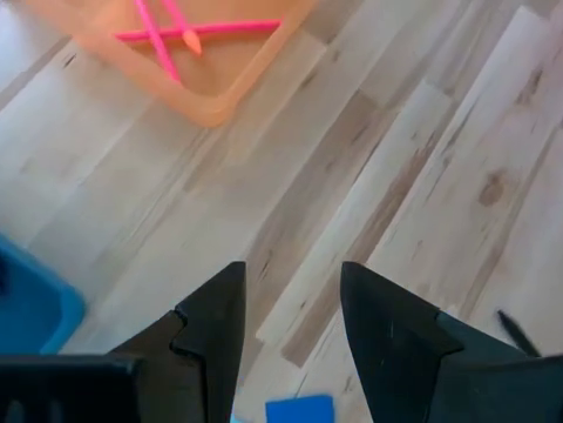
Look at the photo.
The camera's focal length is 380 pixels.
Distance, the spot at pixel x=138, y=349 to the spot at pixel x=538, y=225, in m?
Approximately 0.394 metres.
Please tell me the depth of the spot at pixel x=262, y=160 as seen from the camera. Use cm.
Approximately 32.5 centimetres.
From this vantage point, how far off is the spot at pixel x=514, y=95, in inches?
Approximately 15.1 inches.
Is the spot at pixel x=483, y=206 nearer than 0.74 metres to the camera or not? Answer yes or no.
Yes.
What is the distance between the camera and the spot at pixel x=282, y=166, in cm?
Approximately 32.7 centimetres.
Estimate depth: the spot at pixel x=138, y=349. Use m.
Approximately 0.060 metres.
